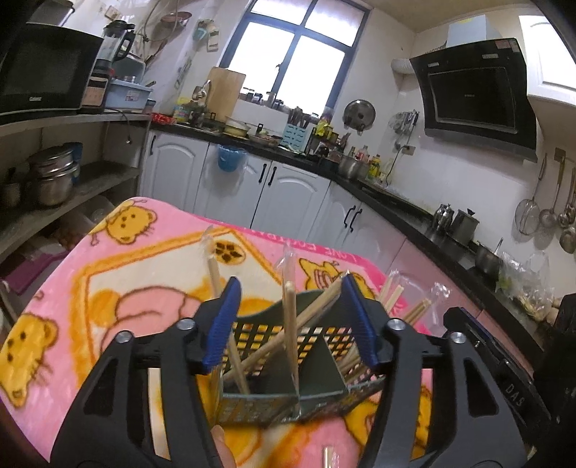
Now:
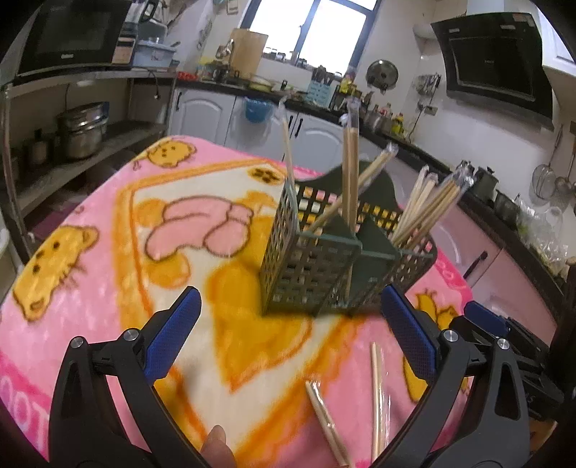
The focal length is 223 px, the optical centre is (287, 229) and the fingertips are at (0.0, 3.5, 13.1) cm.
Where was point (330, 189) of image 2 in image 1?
[273, 323]
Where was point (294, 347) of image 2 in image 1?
[244, 457]
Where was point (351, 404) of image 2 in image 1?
out of view
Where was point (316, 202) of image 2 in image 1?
[259, 334]
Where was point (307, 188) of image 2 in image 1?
[246, 324]
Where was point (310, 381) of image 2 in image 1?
out of view
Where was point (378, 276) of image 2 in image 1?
[326, 402]
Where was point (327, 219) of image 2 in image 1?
[269, 351]
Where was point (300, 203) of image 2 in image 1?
[240, 336]
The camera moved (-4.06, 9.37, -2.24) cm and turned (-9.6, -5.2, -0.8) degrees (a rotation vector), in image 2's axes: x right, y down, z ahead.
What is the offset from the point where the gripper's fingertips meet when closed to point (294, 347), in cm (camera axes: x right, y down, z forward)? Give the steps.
Match in image 1: (244, 457)
Lens distortion: too large to triangulate
Estimated depth ≈ 19.4 cm
Right of the camera ≈ 0.7 cm
Down from the camera ≈ 11.5 cm
Offset = (right, down, depth) - fingertips = (0.7, 11.5, 19.4) - (0.0, 3.5, 13.1) = (0.7, 8.0, 6.3) cm
Between the fingers? no
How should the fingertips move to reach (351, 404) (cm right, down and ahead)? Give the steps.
Match in image 1: out of view, so can't triangulate
Estimated depth ≈ 15.3 cm
Right of the camera ≈ 6.0 cm
Down from the camera ≈ 16.4 cm
Offset = (right, down, depth) - fingertips = (6.0, 16.4, 15.3) - (0.0, 3.5, 13.1) = (6.0, 12.9, 2.2) cm
Between the fingers? no
